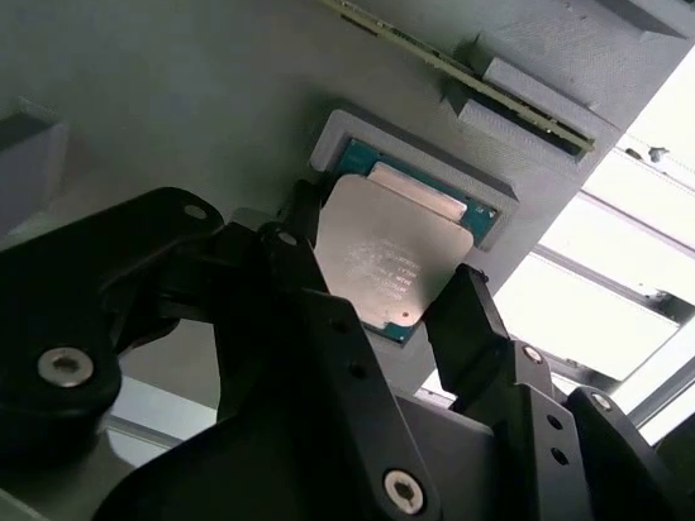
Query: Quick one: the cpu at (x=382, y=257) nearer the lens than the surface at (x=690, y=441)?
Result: yes
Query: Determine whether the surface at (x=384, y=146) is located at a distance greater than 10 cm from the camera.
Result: yes
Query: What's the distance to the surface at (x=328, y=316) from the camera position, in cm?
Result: 8.7 cm
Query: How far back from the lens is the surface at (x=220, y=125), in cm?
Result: 14.4 cm
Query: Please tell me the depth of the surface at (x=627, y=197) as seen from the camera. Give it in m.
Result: 0.154 m
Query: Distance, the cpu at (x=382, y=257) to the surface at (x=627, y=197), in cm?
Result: 8.0 cm
